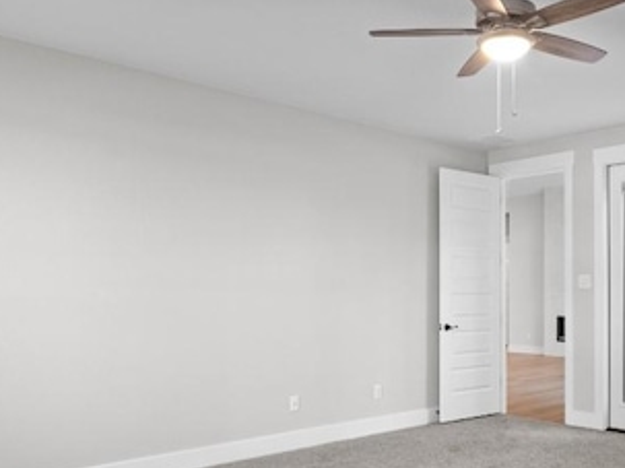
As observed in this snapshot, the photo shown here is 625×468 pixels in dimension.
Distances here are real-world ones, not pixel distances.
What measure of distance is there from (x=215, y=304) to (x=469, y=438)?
2333 millimetres

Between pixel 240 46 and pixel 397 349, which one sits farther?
pixel 397 349

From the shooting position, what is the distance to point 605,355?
5473 mm

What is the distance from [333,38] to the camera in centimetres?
402

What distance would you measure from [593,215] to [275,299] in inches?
114

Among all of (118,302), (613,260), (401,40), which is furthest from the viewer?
(613,260)

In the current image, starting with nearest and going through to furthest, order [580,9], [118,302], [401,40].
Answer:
1. [580,9]
2. [401,40]
3. [118,302]

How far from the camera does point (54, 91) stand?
4530 millimetres

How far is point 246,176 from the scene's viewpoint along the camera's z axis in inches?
206

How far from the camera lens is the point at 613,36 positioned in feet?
12.0

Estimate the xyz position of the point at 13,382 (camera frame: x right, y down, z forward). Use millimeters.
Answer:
(-1702, 889, 4209)

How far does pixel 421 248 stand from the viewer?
620cm

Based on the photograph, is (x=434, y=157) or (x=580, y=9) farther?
(x=434, y=157)

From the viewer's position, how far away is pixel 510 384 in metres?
7.96

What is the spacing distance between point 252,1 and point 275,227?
2.05m

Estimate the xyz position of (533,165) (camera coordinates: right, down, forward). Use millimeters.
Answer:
(2156, -675, 6256)

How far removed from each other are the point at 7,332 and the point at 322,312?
224cm

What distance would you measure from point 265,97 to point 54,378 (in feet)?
8.07

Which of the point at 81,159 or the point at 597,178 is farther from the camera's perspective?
the point at 597,178

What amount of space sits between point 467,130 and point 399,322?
1849mm

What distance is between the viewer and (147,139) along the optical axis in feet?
15.9

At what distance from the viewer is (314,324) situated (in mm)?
5454

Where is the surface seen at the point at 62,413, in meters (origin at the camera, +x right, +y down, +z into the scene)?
(-1.49, 1.12, 4.34)
